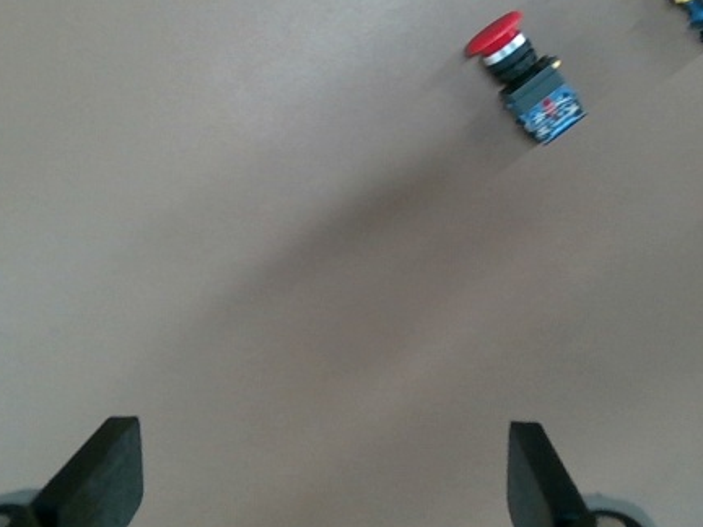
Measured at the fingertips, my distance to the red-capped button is 282 mm.
